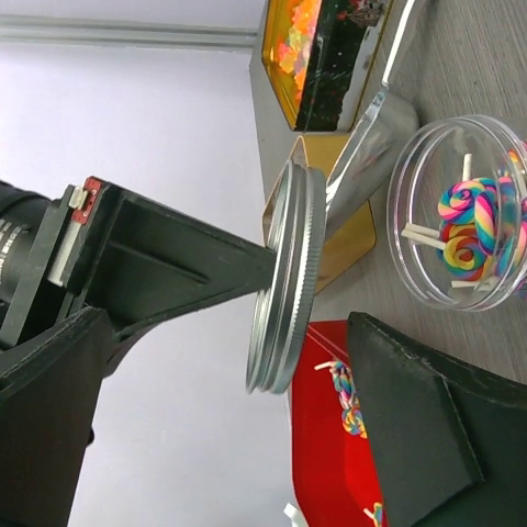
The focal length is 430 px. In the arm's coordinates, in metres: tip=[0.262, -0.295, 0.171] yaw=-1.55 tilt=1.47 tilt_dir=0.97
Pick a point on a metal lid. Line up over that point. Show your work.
Metal lid: pixel (296, 231)
Where the gripper would land: (500, 304)
Gap right in the picture ≈ -0.025 m
Gap up in the picture ≈ 0.026 m
Picture right, in the arm's axes = (cos(yaw), sin(yaw)) = (cos(-1.55), sin(-1.55)) = (0.021, -1.000)
Picture up, in the arm's axes = (-sin(yaw), cos(yaw)) = (1.000, 0.021)
Move = gap right × picture right + gap up × picture up = -0.025 × (0.021, -1.000) + 0.026 × (1.000, 0.021) = (0.025, 0.026) m
New position = tip + move = (0.262, -0.295) + (0.025, 0.026) = (0.287, -0.269) m
Length of the move = √(0.025² + 0.026²) = 0.036 m
Lined up to begin with (within 0.02 m)? 0.036 ≥ 0.02, so no
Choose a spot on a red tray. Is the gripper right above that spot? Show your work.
Red tray: pixel (336, 483)
Where the gripper would land: (500, 304)
Gap right in the picture ≈ -0.215 m
Gap up in the picture ≈ -0.275 m
Picture right, in the arm's axes = (cos(yaw), sin(yaw)) = (cos(-1.55), sin(-1.55)) = (0.021, -1.000)
Picture up, in the arm's axes = (-sin(yaw), cos(yaw)) = (1.000, 0.021)
Move = gap right × picture right + gap up × picture up = -0.215 × (0.021, -1.000) + (-0.275) × (1.000, 0.021) = (-0.280, 0.209) m
New position = tip + move = (0.262, -0.295) + (-0.280, 0.209) = (-0.018, -0.086) m
Length of the move = √((-0.280)² + 0.209²) = 0.349 m
Lined up (within 0.02 m)? 0.349 ≥ 0.02, so no
